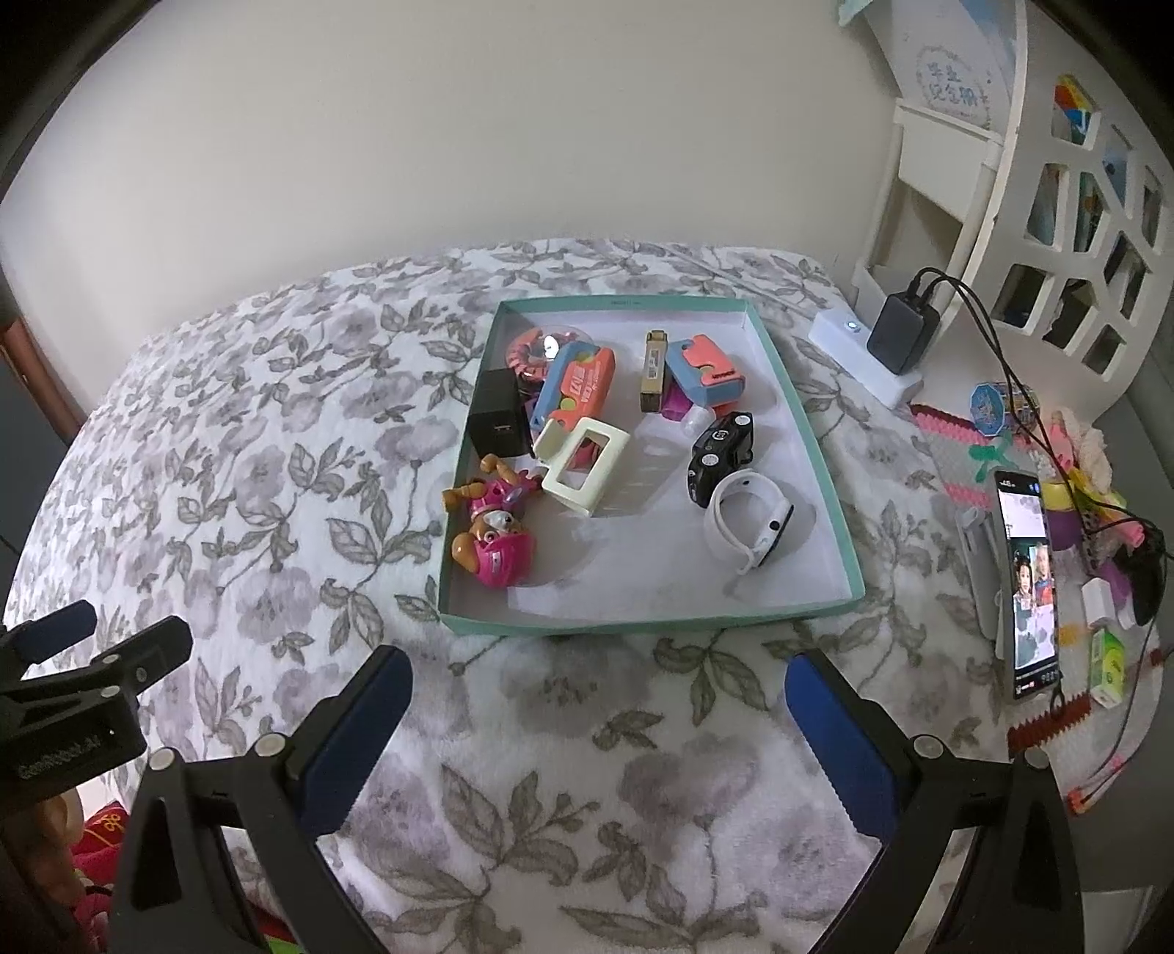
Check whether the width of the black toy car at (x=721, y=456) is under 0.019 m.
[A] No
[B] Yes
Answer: [A]
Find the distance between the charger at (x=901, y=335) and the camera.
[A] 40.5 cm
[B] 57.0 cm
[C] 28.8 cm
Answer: [C]
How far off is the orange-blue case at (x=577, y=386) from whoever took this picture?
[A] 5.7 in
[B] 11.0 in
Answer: [B]
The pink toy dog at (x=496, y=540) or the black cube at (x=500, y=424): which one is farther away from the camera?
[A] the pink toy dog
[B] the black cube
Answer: [B]
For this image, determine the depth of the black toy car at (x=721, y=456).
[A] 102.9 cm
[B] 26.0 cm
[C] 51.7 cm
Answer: [B]
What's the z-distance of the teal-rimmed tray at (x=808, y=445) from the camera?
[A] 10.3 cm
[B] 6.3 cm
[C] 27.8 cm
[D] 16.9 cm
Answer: [C]
